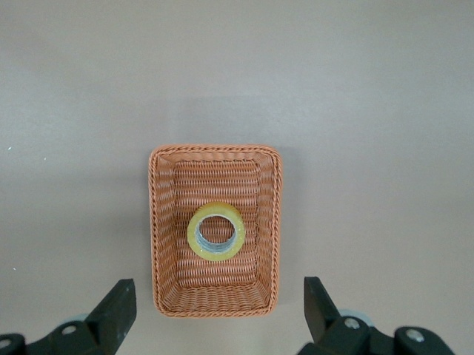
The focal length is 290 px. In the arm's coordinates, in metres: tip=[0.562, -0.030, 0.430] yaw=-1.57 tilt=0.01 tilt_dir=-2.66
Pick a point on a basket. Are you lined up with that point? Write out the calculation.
Basket: at (189, 175)
Where the gripper would land: (230, 182)
Error right in the picture: about -0.080 m
Error up in the picture: about 0.014 m
Picture right, in the arm's axes = (cos(yaw), sin(yaw)) = (cos(-1.57), sin(-1.57)) = (0.001, -1.000)
Picture up, in the arm's axes = (-sin(yaw), cos(yaw)) = (1.000, 0.001)
Move = error right * picture right + error up * picture up = -0.080 * (0.001, -1.000) + 0.014 * (1.000, 0.001) = (0.014, 0.080) m
Goal = tip + move = (0.562, -0.030) + (0.014, 0.080) = (0.576, 0.050) m
Length of the move = sqrt(0.014^2 + 0.080^2) = 0.081 m
Lined up (within 0.02 m)? 0.081 >= 0.02, so no
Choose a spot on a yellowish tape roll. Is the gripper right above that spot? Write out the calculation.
Yellowish tape roll: at (215, 251)
Where the gripper would land: (230, 182)
Error right in the picture: about -0.032 m
Error up in the picture: about -0.135 m
Picture right, in the arm's axes = (cos(yaw), sin(yaw)) = (cos(-1.57), sin(-1.57)) = (0.001, -1.000)
Picture up, in the arm's axes = (-sin(yaw), cos(yaw)) = (1.000, 0.001)
Move = error right * picture right + error up * picture up = -0.032 * (0.001, -1.000) + (-0.135) * (1.000, 0.001) = (-0.135, 0.032) m
Goal = tip + move = (0.562, -0.030) + (-0.135, 0.032) = (0.427, 0.002) m
Length of the move = sqrt((-0.135)^2 + 0.032^2) = 0.139 m
Lined up (within 0.02 m)? 0.139 >= 0.02, so no
